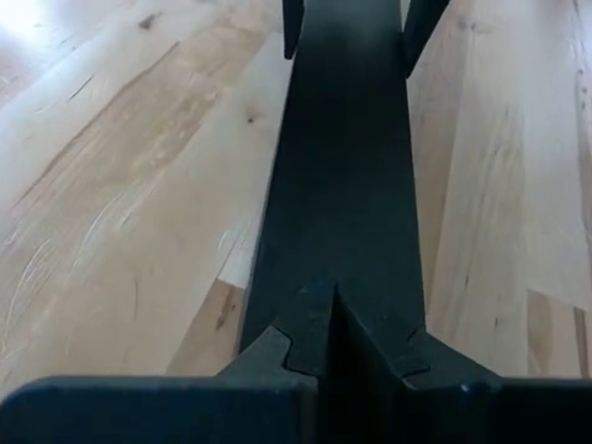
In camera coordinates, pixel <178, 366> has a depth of 12.8 cm.
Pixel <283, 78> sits 20.4 cm from the camera.
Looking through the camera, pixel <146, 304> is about 13.6 cm away.
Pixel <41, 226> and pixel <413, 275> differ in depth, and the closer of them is pixel <413, 275>.
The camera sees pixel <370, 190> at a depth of 13.7 cm.
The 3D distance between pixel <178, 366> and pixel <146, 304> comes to 2.4 cm.
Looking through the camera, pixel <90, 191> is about 15.4 cm away.
